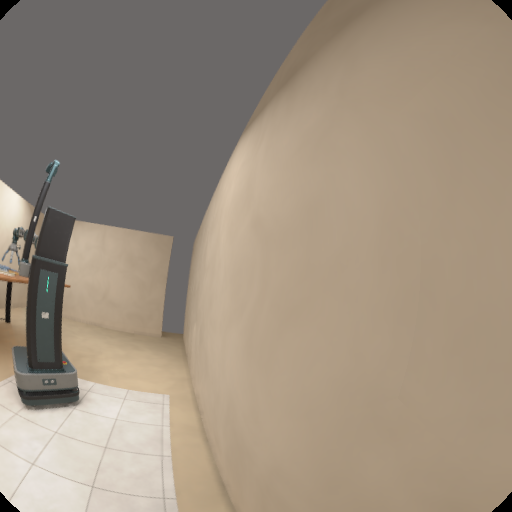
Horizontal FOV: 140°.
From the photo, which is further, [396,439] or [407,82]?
[407,82]

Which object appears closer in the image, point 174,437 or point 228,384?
point 228,384

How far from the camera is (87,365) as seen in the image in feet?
4.502

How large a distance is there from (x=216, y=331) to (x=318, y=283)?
2.498 ft

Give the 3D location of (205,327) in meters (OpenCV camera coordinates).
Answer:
(-0.324, 0.459, 1.268)

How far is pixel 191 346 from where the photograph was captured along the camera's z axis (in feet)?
6.613

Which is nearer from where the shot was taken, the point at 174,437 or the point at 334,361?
the point at 334,361

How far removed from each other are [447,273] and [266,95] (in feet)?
3.483

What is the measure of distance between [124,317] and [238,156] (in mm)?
3472

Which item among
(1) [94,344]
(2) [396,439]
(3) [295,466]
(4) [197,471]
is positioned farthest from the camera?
(1) [94,344]

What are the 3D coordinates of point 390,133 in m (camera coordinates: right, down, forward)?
(0.174, -0.159, 0.200)

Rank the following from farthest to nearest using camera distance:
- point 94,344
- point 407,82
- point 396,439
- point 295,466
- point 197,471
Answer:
point 94,344
point 197,471
point 295,466
point 407,82
point 396,439

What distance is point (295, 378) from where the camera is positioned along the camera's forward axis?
1.042 ft

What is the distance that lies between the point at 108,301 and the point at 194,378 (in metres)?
2.630

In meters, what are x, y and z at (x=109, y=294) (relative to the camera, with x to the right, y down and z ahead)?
(-2.655, 0.698, 3.119)

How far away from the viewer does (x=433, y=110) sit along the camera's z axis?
0.438 feet

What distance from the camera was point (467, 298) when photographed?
4.26 inches

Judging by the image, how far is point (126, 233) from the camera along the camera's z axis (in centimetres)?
341.2

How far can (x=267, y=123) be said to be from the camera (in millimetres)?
715

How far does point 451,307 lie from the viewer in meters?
0.122

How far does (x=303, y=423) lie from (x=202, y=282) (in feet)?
5.067

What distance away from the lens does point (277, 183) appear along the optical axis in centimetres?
53.3

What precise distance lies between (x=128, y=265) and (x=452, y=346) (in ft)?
13.406
